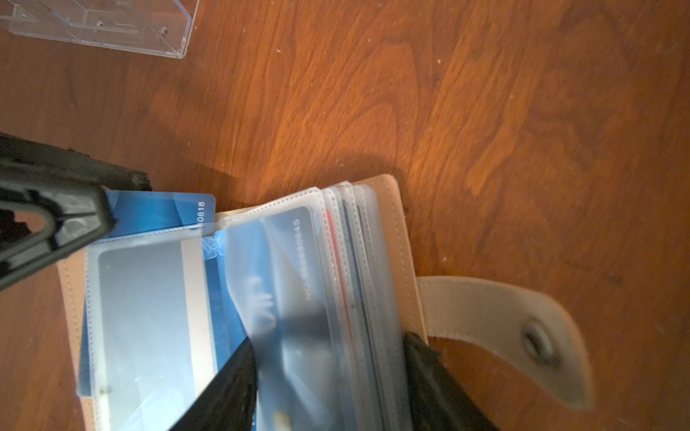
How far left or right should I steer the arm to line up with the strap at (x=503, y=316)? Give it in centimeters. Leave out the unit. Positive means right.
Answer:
6.0
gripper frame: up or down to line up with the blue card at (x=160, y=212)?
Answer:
up
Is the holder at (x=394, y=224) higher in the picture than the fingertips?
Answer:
Yes.
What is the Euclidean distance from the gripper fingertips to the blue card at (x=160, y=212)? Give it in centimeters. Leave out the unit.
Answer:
9.0
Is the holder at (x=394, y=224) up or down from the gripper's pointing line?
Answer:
up
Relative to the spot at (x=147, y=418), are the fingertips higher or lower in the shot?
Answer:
Higher.
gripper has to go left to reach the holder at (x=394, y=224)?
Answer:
No.
